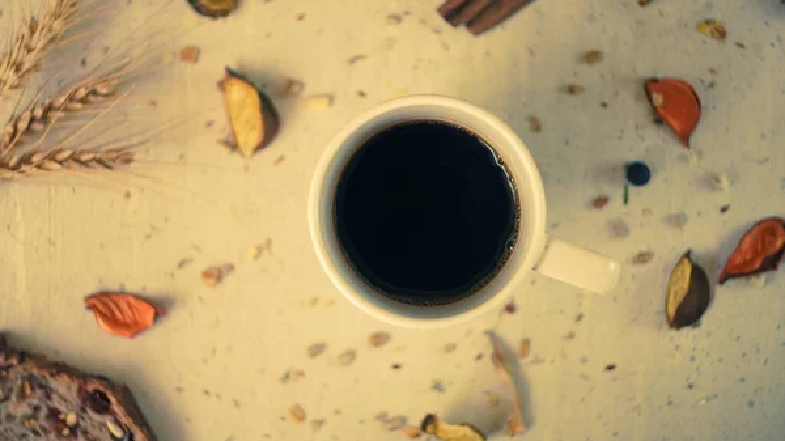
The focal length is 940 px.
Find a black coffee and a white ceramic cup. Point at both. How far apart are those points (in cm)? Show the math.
Black coffee: pixel (425, 212), depth ≈ 38.2 cm
White ceramic cup: pixel (529, 232), depth ≈ 33.3 cm
Difference across the image ≈ 3.6 cm
Depth difference = 38.2 − 33.3 = 4.9 cm
Distance = √(difference across the image² + depth difference²) = √(3.6² + 4.9²) = 6.1 cm
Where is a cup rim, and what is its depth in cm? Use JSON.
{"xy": [527, 204], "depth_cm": 33.6}
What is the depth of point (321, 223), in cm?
33.1
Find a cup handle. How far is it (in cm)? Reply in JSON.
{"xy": [578, 267], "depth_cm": 33.4}
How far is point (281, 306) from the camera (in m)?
0.394
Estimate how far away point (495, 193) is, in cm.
37.1
